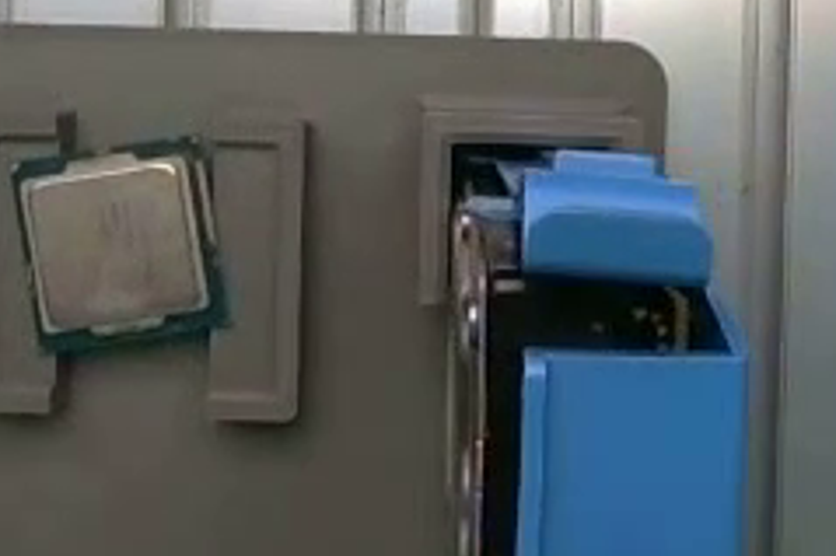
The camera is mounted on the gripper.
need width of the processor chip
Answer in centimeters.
3.5 cm wide.
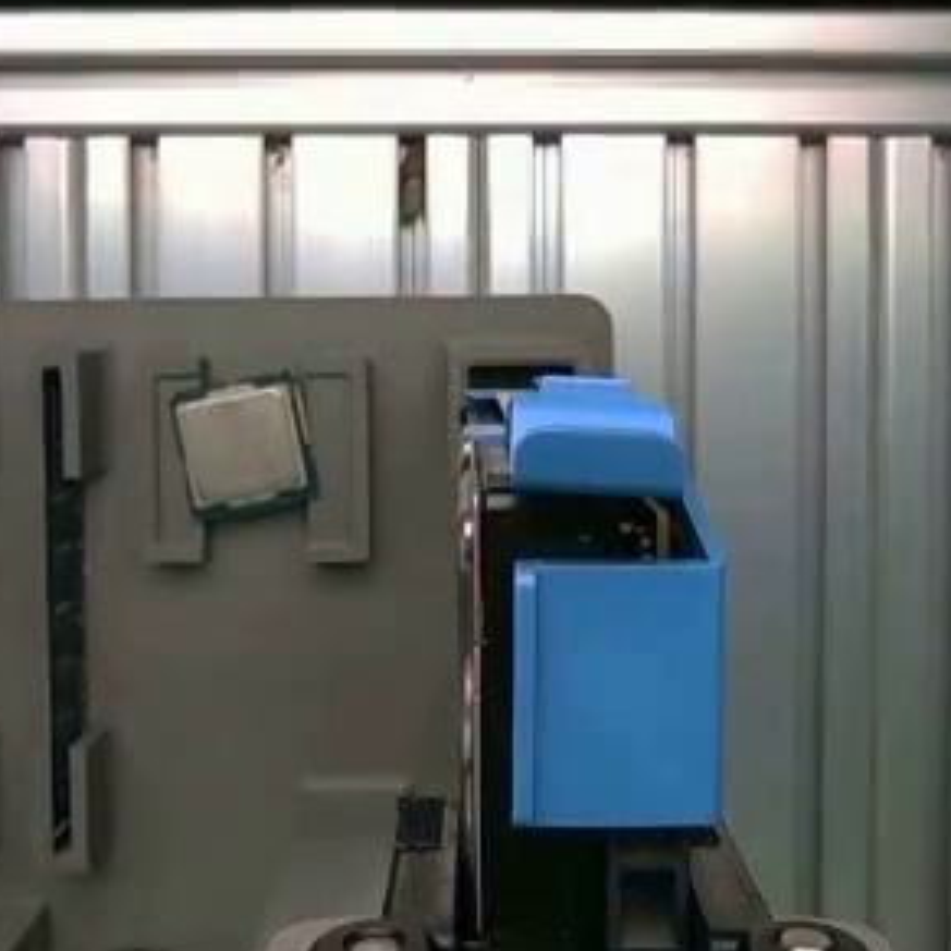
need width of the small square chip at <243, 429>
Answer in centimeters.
3.6 cm wide.
